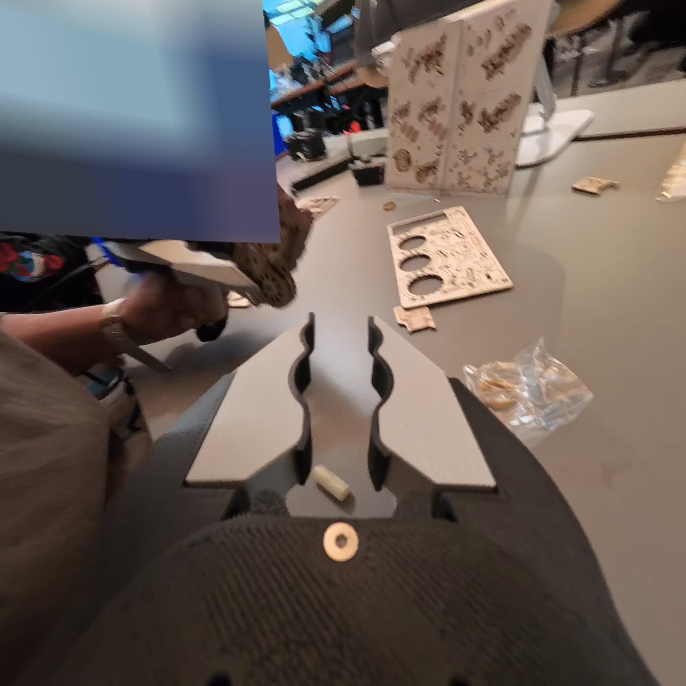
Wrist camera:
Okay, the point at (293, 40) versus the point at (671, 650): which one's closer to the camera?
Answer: The nearer one is the point at (671, 650).
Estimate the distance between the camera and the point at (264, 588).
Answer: Its depth is about 1.7 inches.
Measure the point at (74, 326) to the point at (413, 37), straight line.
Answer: About 19.1 inches, straight-line.
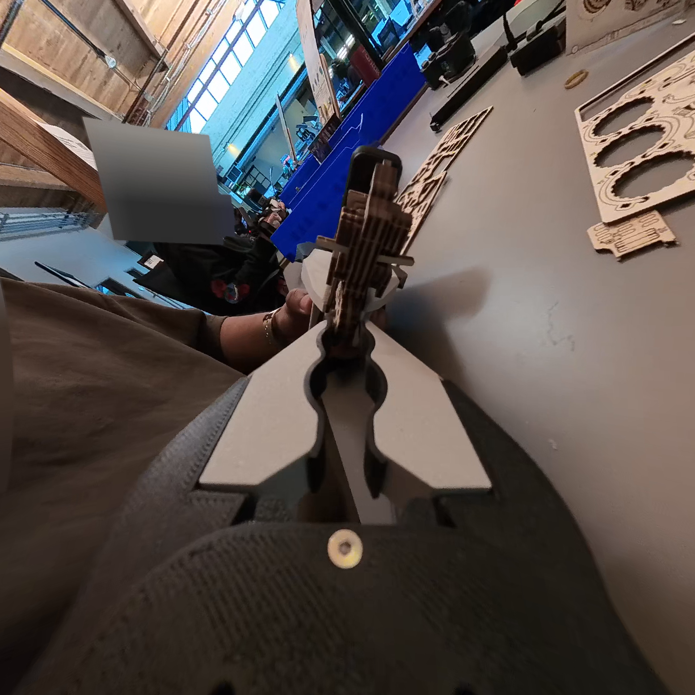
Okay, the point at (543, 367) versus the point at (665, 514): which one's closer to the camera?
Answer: The nearer one is the point at (665, 514).
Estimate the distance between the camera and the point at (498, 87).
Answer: Its depth is about 16.9 inches.
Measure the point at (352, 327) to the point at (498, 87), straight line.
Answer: About 20.4 inches, straight-line.
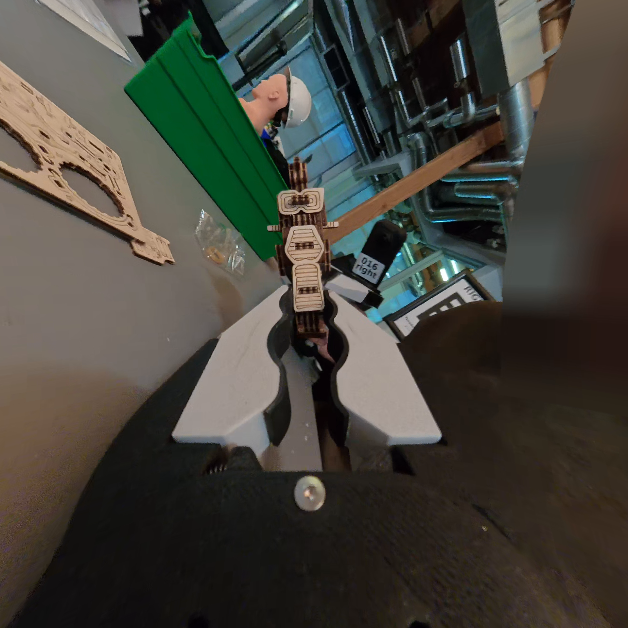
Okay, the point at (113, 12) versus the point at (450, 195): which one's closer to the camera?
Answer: The nearer one is the point at (113, 12).
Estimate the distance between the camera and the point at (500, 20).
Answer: Its depth is about 70.1 inches.
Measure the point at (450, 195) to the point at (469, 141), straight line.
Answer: About 35.4 inches, straight-line.
